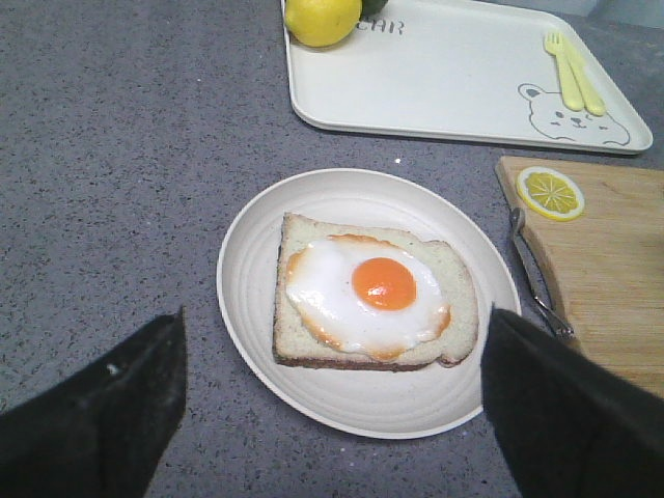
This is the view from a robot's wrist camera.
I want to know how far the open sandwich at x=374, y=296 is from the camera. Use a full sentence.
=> The scene depth at the open sandwich at x=374, y=296 is 0.316 m.
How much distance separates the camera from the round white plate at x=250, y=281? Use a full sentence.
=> The distance from the camera to the round white plate at x=250, y=281 is 0.328 m.
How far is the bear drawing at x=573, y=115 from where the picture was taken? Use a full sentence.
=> The bear drawing at x=573, y=115 sits 0.538 m from the camera.
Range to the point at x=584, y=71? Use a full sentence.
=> Looking through the camera, the point at x=584, y=71 is about 0.599 m away.
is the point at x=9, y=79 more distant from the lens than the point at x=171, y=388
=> yes
